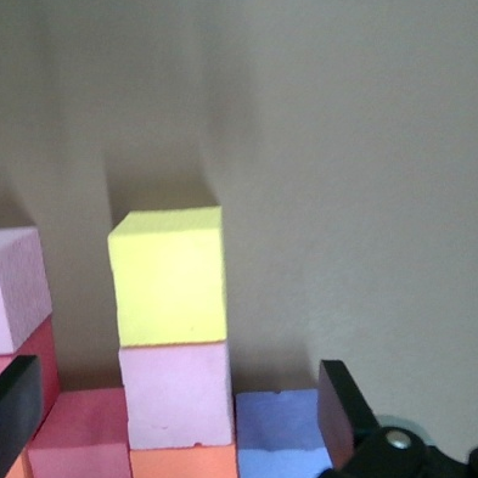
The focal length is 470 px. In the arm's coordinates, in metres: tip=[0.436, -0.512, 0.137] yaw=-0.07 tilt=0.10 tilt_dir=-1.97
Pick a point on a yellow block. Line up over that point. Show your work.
Yellow block: pixel (168, 275)
Going straight down, the gripper lands at: (195, 295)
Error right in the image ~ -0.015 m
Error up in the image ~ 0.011 m
Image right, in the arm's axes = (cos(yaw), sin(yaw)) = (cos(-0.07), sin(-0.07)) = (0.998, -0.070)
Image up, in the arm's axes = (-sin(yaw), cos(yaw)) = (0.070, 0.998)
Move = error right * image right + error up * image up = -0.015 * (0.998, -0.070) + 0.011 * (0.070, 0.998) = (-0.014, 0.012) m
New position = tip + move = (0.436, -0.512) + (-0.014, 0.012) = (0.422, -0.500) m
Distance to move = sqrt((-0.014)**2 + 0.012**2) = 0.018 m
Lined up to begin with (within 0.02 m)? 0.018 < 0.02, so yes
